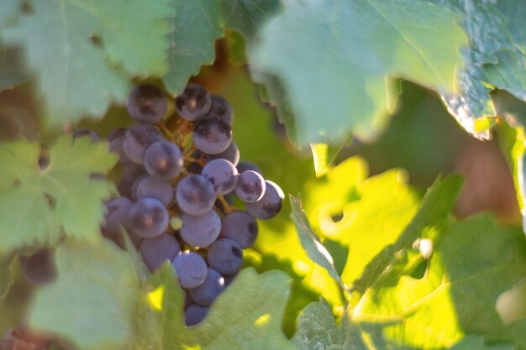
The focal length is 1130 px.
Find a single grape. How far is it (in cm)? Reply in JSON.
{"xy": [200, 228], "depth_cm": 42.6}
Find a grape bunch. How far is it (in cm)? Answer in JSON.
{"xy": [186, 191], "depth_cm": 42.2}
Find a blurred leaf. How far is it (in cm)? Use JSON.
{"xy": [312, 241], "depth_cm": 42.5}
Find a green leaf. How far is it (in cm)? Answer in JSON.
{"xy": [416, 227], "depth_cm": 47.2}
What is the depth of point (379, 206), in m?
0.488
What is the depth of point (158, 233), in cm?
41.9
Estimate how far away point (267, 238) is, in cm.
47.9
